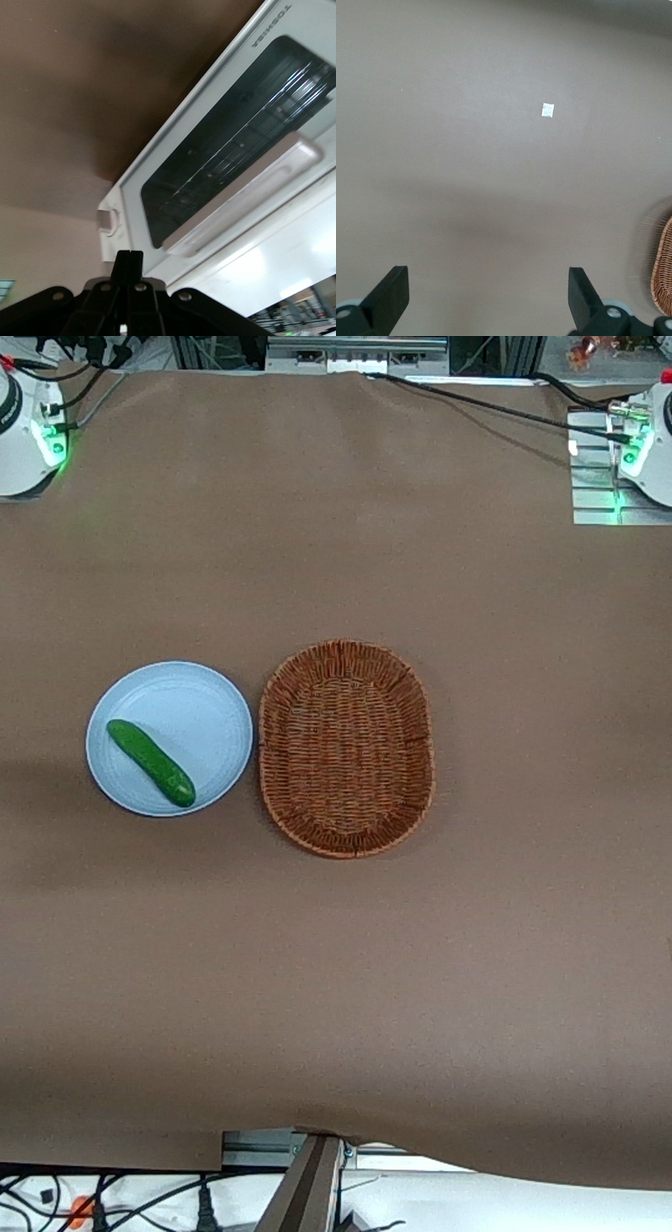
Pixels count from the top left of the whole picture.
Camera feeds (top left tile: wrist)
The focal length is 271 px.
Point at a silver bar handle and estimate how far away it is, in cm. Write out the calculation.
Pixel: (245, 192)
Edges: (166, 251), (311, 141)
Size in pixels = √((311 − 166)² + (251 − 141)²) = 182 px
Actual size ≈ 13.2 cm
Depth = focal length × actual size ÷ size in pixels = 271 × 13.2 ÷ 182 = 19.7 cm
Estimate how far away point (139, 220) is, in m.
0.32
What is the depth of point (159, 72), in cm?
31.0
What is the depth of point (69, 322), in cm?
7.9
